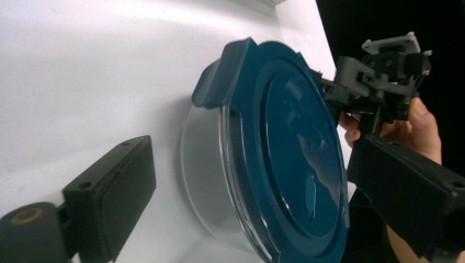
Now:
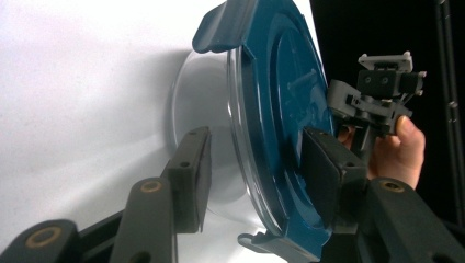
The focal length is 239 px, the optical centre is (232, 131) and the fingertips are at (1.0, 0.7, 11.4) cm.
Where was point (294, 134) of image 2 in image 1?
[286, 169]
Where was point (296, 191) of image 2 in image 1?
[292, 224]
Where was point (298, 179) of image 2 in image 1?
[294, 213]
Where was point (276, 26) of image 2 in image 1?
[267, 72]
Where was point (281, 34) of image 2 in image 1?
[272, 77]
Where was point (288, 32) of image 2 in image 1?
[282, 73]
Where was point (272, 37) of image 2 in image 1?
[262, 84]
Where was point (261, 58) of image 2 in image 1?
[248, 108]
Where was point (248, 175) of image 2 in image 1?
[240, 212]
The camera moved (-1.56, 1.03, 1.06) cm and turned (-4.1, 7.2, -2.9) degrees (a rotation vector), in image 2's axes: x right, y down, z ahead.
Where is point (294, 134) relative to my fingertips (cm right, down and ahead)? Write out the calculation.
Same point in image 1: (286, 169)
Lens distortion: small
Corrected for the turn = (286, 169) rotated by (4.1, -7.2, 2.9) degrees = (253, 153)
Parallax in x = 253 - 294 = -41 px
Pixels from centre = 253 - 232 = 21 px
Depth = (focal length * move right - pixels from centre * move ahead) / parallax = (239 * (-1.56) - 21 * 1.06) / (-41) = (-372.84 - 22.26) / (-41) = -395.1 / (-41) = 9.6 cm
Right of the camera = (x - centre x) * depth / focal length = (294 - 232) * 9.6 / 239 = 2.5 cm
Down from the camera = (y - centre y) * depth / focal length = (134 - 131) * 9.6 / 239 = 0.1 cm
Offset = (right, down, depth) - fingertips = (2.5, 0.1, 9.6) - (1.0, 0.7, 11.4) = (1.5, -0.6, -1.8) cm
Would closing now pinch that exact spot? maybe
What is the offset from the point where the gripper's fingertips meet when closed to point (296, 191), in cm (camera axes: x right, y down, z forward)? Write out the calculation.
Same point in image 1: (292, 224)
Lens distortion: small
Corrected for the turn = (292, 224) rotated by (4.1, -7.2, 2.9) degrees = (256, 205)
Parallax in x = 256 - 296 = -40 px
Pixels from centre = 256 - 232 = 24 px
Depth = (focal length * move right - pixels from centre * move ahead) / parallax = (239 * (-1.56) - 24 * 1.06) / (-40) = (-372.84 - 25.44) / (-40) = -398.28 / (-40) = 10.0 cm
Right of the camera = (x - centre x) * depth / focal length = (296 - 232) * 10.0 / 239 = 2.7 cm
Down from the camera = (y - centre y) * depth / focal length = (191 - 131) * 10.0 / 239 = 2.5 cm
Offset = (right, down, depth) - fingertips = (2.7, 2.5, 10.0) - (1.0, 0.7, 11.4) = (1.7, 1.8, -1.4) cm
Would closing now pinch that exact spot? maybe
